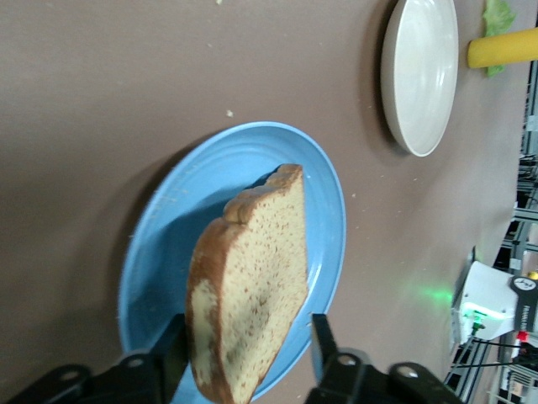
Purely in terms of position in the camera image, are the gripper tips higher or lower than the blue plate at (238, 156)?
The gripper tips are lower in the camera image.
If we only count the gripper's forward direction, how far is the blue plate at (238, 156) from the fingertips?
Roughly 6.5 centimeters.
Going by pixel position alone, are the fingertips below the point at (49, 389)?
No.
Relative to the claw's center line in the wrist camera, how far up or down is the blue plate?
Target offset 9.0 centimeters up.
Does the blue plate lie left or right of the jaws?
Hmm, left.
